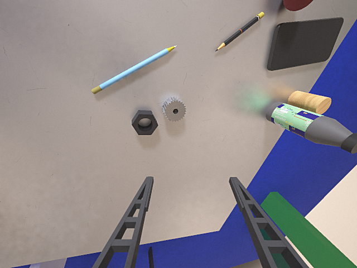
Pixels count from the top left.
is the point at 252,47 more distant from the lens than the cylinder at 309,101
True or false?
False
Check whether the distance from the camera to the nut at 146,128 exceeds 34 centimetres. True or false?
False
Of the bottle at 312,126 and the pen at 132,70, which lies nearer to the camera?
The pen is closer.
